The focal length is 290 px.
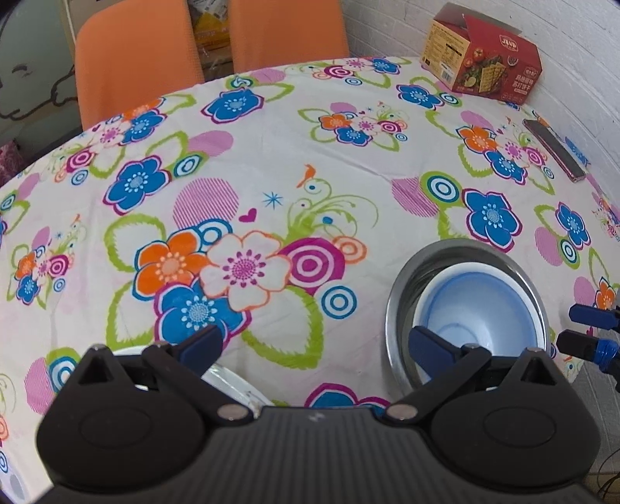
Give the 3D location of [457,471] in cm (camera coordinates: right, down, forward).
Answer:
(2.6, 4.1, 3.9)

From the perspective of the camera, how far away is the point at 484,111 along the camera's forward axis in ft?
1.409

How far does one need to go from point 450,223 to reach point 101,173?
1.385 feet

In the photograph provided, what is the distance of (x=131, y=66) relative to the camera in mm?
547

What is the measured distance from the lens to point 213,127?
0.325 m

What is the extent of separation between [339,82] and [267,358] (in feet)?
1.367

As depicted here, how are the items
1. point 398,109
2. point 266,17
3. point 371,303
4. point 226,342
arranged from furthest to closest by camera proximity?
point 266,17 → point 398,109 → point 371,303 → point 226,342

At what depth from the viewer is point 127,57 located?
52.1 centimetres

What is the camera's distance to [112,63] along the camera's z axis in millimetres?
506

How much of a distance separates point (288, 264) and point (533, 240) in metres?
0.298

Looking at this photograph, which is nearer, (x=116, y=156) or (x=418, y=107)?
(x=116, y=156)

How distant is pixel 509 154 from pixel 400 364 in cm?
40.1

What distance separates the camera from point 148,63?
562 millimetres

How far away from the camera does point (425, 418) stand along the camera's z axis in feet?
0.194

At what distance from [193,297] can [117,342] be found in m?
0.082

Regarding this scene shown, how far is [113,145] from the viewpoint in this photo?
11.89 inches

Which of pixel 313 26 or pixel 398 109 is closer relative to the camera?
pixel 398 109

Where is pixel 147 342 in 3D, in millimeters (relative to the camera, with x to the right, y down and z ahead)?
(-141, 69, 198)

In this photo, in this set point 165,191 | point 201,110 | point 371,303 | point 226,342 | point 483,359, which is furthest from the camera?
point 201,110

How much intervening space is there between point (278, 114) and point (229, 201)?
0.157 metres

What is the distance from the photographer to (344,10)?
0.880 m

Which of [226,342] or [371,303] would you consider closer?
[226,342]

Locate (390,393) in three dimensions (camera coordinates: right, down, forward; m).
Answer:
(0.053, 0.104, 0.200)
